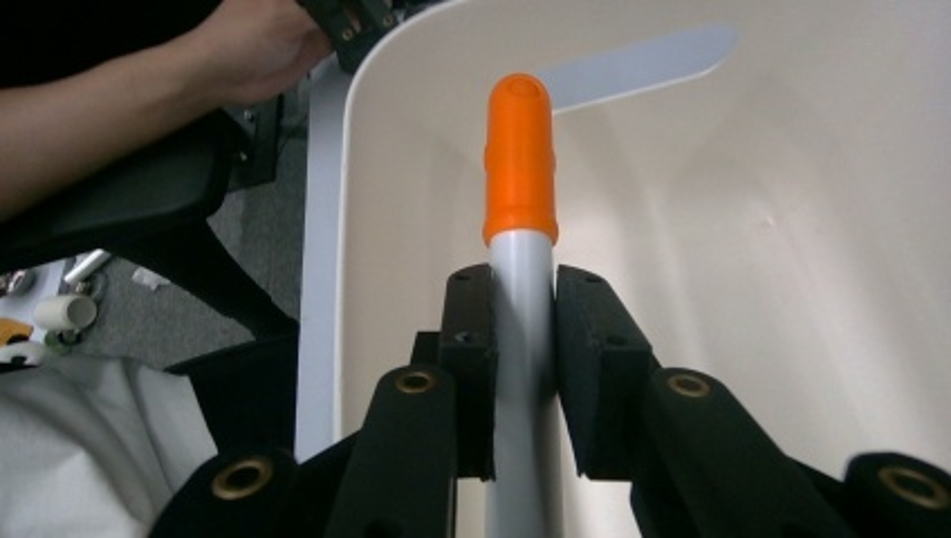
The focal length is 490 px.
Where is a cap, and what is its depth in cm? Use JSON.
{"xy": [519, 158], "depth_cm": 11.5}
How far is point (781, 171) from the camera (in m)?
0.227
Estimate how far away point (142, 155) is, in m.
0.346
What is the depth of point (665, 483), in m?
0.061
